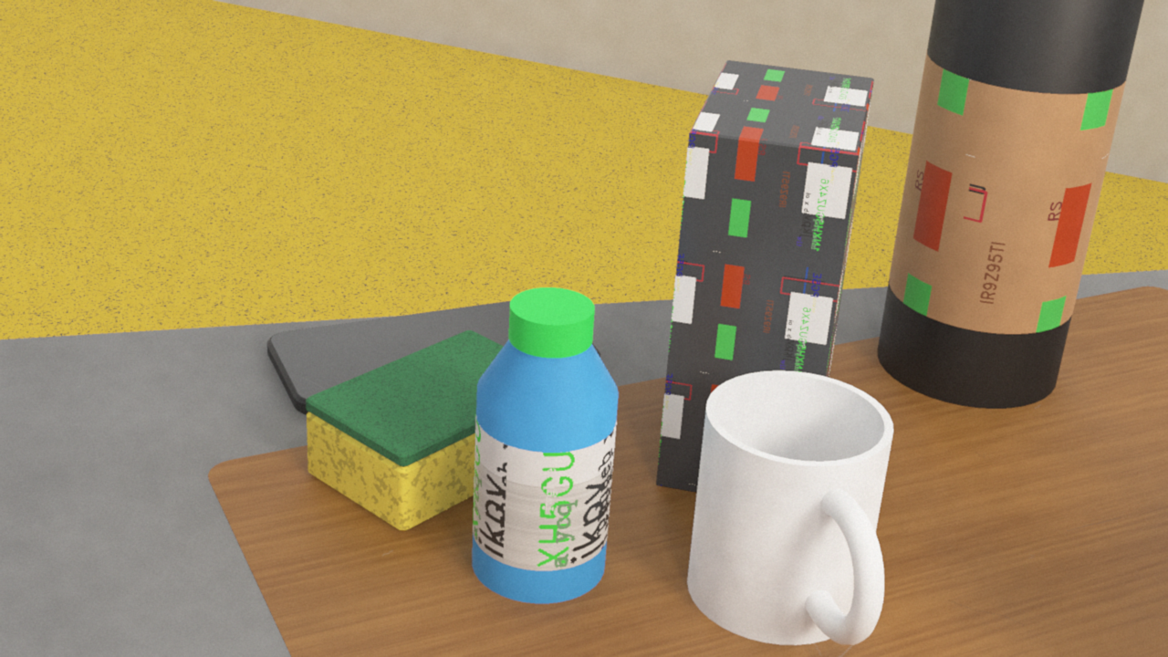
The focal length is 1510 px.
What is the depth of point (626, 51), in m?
4.164
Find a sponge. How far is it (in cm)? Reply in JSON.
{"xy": [403, 431], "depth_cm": 59.4}
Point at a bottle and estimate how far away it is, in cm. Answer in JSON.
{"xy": [544, 453], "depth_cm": 53.1}
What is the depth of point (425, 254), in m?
3.091
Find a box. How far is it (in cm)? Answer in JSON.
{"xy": [759, 239], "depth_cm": 57.7}
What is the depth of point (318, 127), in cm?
371.6
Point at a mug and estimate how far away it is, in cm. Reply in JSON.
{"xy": [790, 509], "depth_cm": 52.2}
